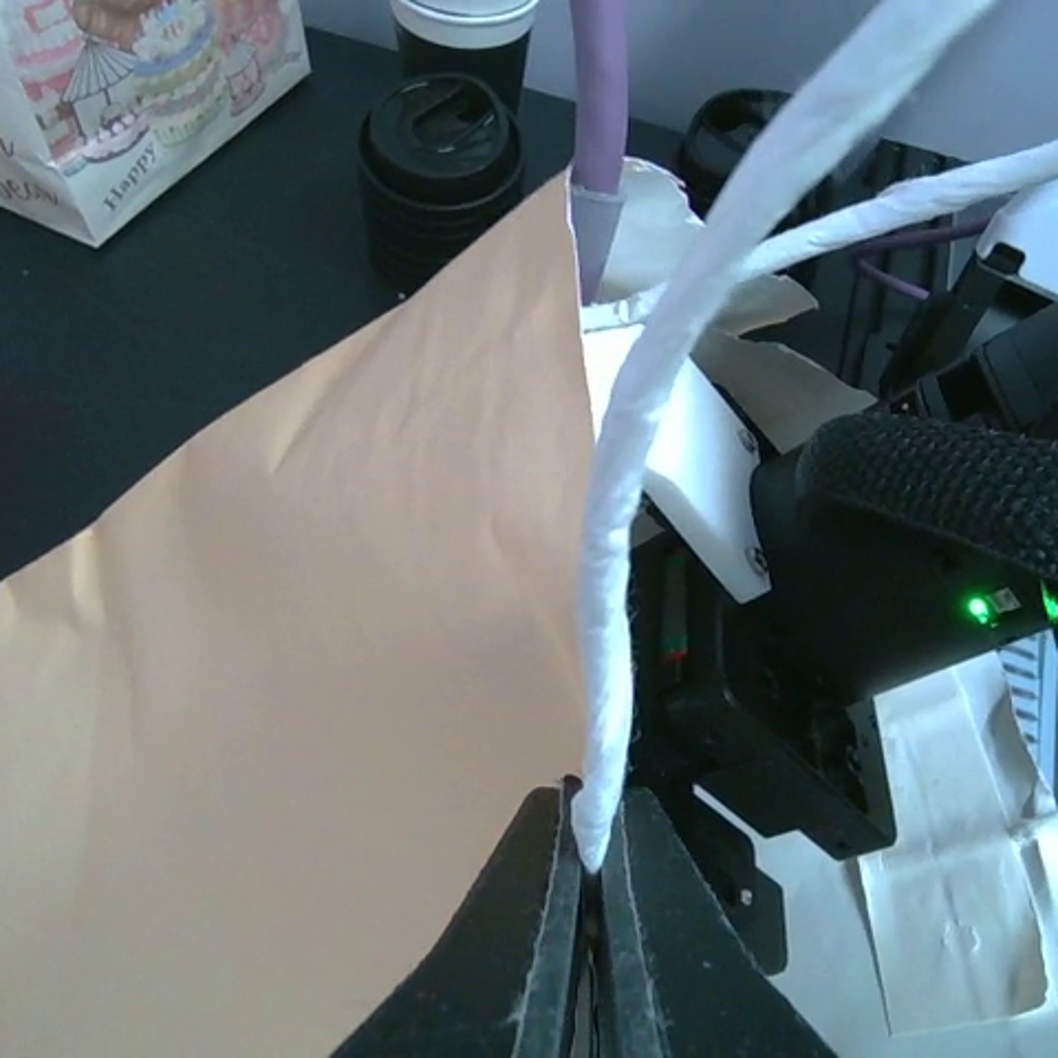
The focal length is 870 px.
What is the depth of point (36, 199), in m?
0.467
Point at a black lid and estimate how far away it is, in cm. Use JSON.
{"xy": [439, 142], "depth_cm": 43.9}
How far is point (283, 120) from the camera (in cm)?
56.3
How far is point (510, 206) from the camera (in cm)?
46.6
